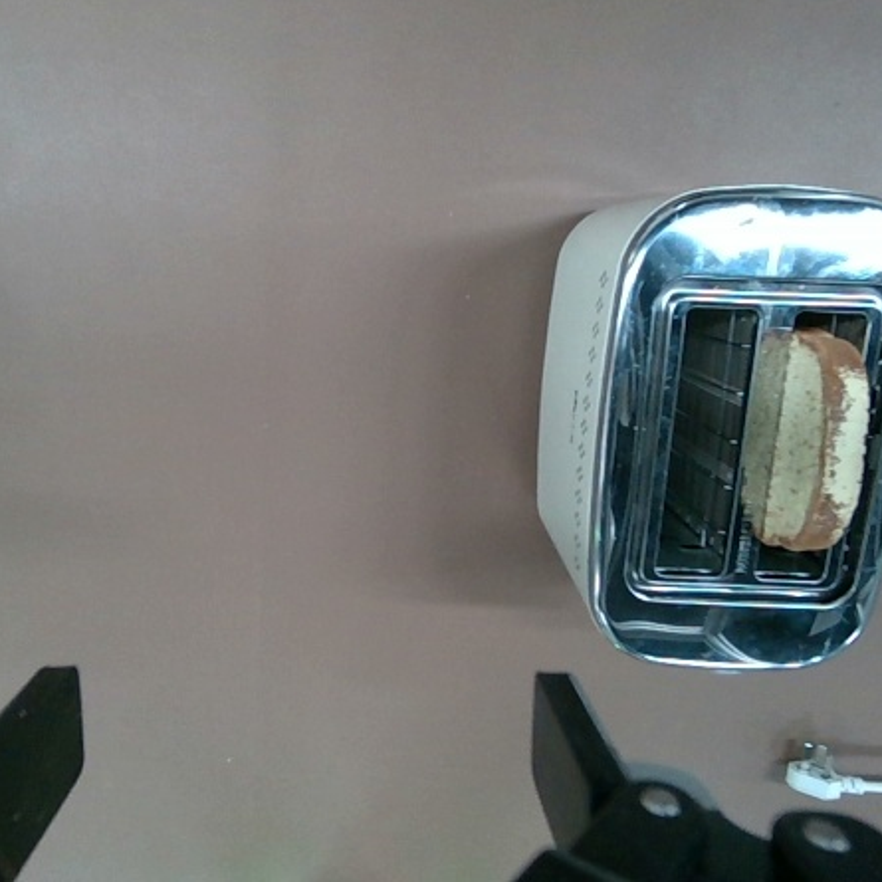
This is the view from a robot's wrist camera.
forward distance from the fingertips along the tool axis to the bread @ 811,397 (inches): 7.7
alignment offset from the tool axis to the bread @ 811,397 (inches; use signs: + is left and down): [-8.7, -1.7]
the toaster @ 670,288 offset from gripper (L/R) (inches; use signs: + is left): -6.3
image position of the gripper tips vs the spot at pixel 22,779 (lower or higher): higher
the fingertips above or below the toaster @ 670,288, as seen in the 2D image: below
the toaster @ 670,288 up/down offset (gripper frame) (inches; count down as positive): -3.7
